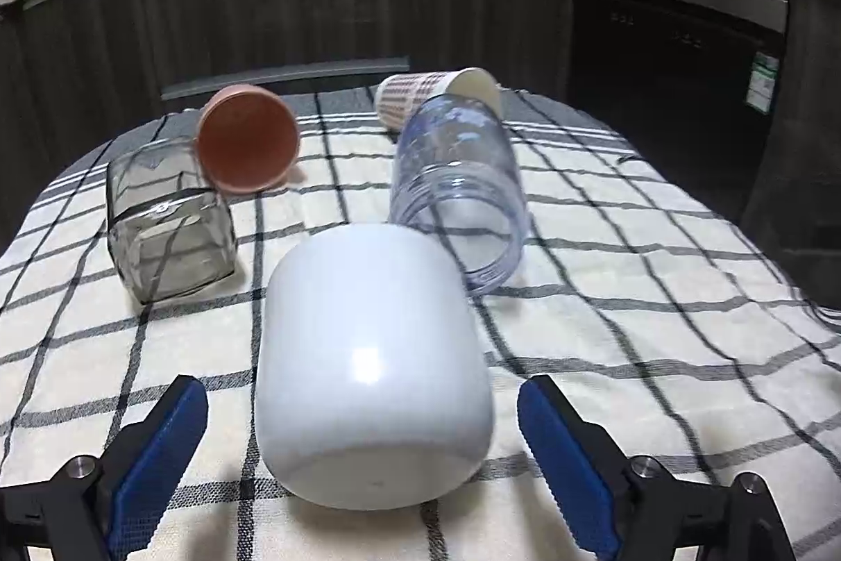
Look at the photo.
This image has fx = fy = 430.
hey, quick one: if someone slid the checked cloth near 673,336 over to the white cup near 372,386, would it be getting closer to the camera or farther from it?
Closer
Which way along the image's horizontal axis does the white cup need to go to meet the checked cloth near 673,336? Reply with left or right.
Right
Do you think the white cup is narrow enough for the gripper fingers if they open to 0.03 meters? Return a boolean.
False
